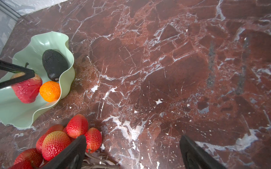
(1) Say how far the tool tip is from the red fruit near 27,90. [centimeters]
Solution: 27.3 centimetres
